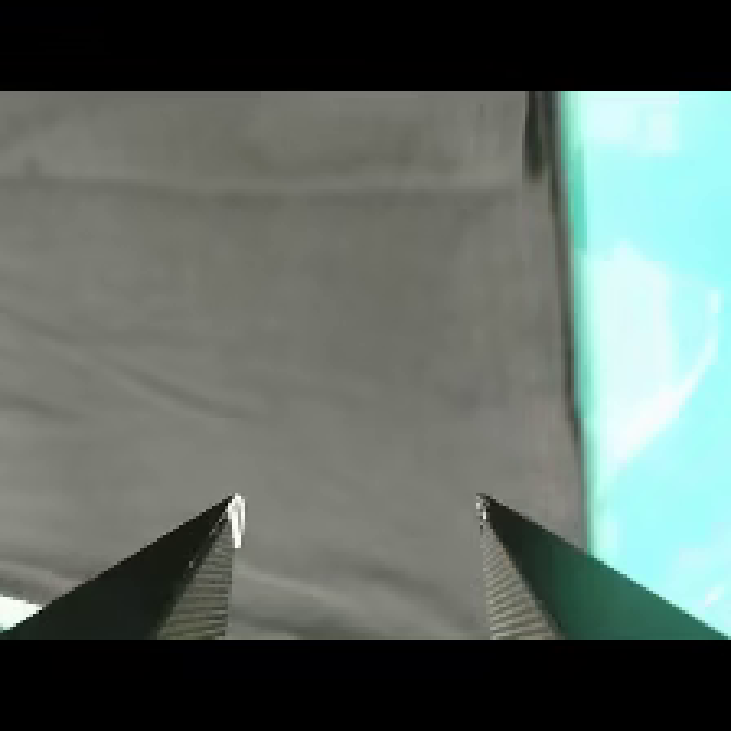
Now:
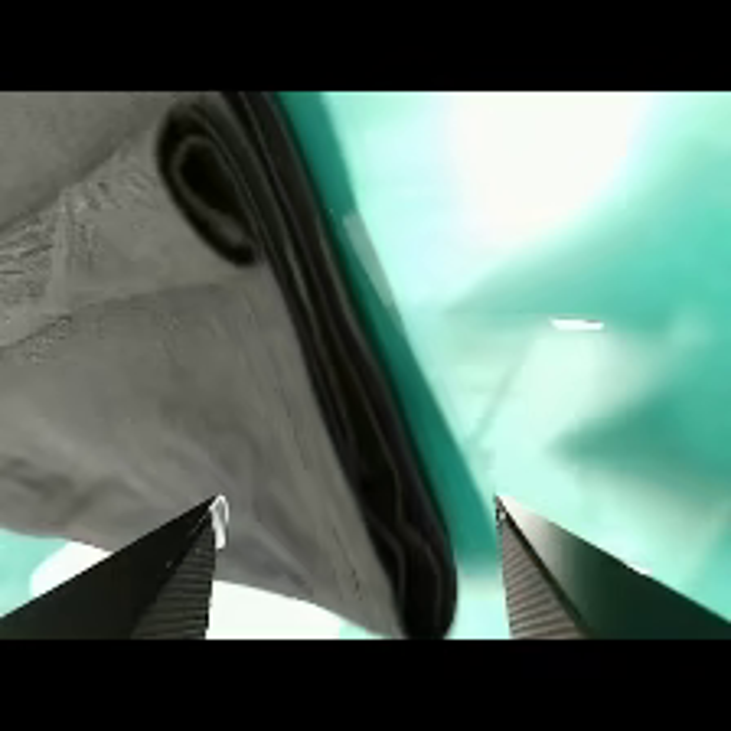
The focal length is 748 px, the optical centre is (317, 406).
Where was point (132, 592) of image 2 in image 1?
on the gripper
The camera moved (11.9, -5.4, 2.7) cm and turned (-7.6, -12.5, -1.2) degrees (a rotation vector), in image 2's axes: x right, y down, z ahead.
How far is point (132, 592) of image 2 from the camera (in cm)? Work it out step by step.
Same point in image 1: it moves with the camera, so can't triangulate
Estimated depth ≈ 11.9 cm
